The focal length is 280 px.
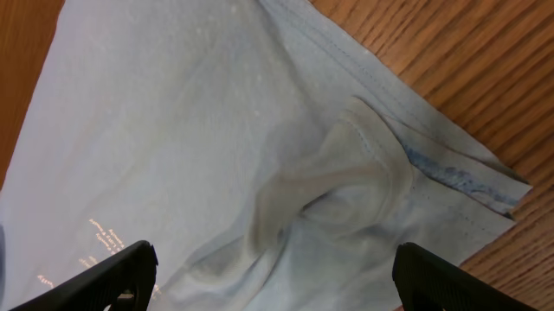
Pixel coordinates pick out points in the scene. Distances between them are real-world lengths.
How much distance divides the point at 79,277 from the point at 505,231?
17.2 cm

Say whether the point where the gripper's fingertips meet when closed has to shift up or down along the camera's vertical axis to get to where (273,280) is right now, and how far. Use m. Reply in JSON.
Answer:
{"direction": "down", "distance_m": 0.052}

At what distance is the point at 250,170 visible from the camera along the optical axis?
0.187 metres

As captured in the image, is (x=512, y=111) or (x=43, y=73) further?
(x=43, y=73)

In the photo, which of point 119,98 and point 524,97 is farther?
point 119,98

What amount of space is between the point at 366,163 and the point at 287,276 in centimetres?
9.2

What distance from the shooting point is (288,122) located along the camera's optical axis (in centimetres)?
17.2

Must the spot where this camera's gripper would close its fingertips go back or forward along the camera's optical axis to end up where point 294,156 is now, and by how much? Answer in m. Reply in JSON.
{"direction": "forward", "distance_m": 0.078}

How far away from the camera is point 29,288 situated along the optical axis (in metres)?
0.333

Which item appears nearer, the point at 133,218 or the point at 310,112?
the point at 310,112

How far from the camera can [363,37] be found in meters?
0.148

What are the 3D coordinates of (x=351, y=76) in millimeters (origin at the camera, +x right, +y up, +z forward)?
(42, 43, 154)

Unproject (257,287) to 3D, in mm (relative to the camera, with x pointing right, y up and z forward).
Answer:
(-12, -94, 198)

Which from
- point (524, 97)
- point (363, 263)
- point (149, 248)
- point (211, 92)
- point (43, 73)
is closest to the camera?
point (149, 248)

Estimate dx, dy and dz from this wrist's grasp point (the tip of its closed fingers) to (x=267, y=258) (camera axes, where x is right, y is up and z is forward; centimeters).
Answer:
(-0.5, -3.7, 9.7)

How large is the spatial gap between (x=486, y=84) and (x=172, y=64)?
18.9 centimetres

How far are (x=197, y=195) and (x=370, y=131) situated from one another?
0.428 ft

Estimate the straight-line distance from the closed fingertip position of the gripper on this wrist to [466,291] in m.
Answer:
0.054

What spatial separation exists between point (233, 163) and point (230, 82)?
54 millimetres

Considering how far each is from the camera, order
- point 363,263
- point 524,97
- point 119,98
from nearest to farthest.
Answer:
point 524,97 < point 363,263 < point 119,98

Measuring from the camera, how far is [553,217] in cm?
12.7

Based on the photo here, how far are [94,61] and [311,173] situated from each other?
20.6 cm

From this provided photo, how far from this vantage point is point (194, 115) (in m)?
0.200

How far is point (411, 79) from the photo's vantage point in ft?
0.466

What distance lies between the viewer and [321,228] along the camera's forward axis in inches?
6.80

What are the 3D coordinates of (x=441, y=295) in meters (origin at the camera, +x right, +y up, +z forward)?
(0.042, -0.035, 0.070)

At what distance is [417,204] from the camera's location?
0.148 m
